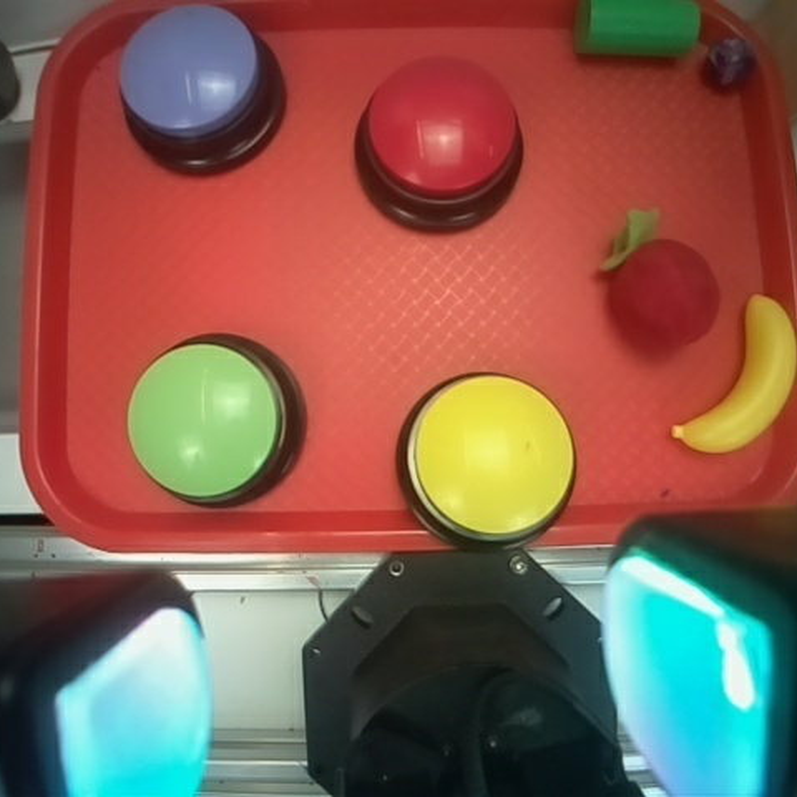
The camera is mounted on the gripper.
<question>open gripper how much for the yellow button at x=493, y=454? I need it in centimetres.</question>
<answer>7.5 centimetres.</answer>
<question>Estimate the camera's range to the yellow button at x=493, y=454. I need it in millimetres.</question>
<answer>242 millimetres.</answer>
